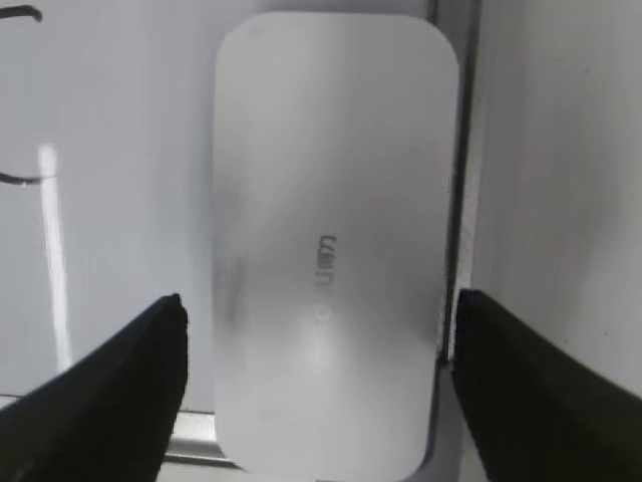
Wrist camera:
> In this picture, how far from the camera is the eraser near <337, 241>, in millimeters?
126 mm
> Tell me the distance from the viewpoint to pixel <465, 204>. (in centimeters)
15.7 cm
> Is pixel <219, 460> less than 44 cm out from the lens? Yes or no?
Yes
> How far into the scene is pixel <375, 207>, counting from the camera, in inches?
4.9 in
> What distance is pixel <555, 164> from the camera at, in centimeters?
15.6 cm
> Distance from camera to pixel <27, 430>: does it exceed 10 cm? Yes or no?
No
